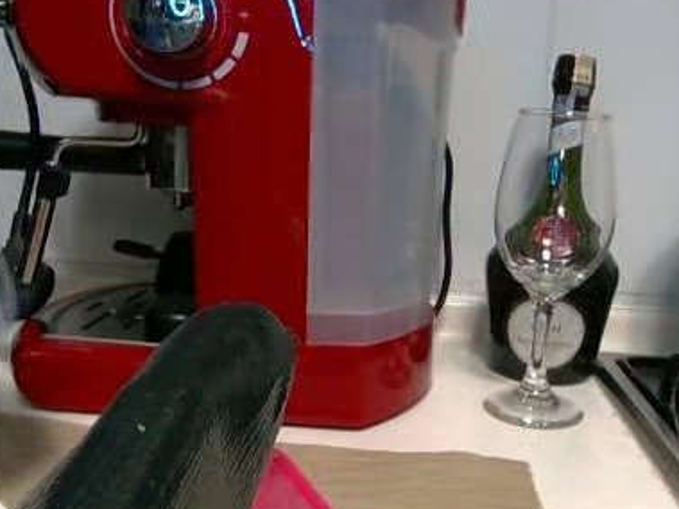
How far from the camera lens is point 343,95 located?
1.337 ft

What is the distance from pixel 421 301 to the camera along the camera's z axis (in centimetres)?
45.9

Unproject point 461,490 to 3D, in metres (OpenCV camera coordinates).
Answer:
(0.061, 0.119, 0.351)

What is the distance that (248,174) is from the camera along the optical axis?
0.41m

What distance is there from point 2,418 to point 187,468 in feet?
1.34

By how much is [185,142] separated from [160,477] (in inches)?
17.06

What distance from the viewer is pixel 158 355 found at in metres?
0.08

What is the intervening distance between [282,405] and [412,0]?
358 millimetres

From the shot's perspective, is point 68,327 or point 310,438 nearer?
point 310,438

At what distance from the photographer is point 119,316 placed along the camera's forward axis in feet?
1.70

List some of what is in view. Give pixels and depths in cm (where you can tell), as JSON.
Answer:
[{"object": "glossy red coffee machine", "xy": [219, 146], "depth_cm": 41.6}, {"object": "wine glass", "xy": [547, 269]}]

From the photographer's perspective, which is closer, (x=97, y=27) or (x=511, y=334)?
(x=97, y=27)

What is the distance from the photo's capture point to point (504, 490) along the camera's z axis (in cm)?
35.1

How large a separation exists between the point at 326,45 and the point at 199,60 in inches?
2.71

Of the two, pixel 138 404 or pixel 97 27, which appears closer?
pixel 138 404

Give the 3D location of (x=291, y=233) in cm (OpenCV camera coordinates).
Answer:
(-2.7, -1.1, 41.6)

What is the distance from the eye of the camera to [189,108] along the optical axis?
41.8 cm

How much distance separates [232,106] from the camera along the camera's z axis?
411mm
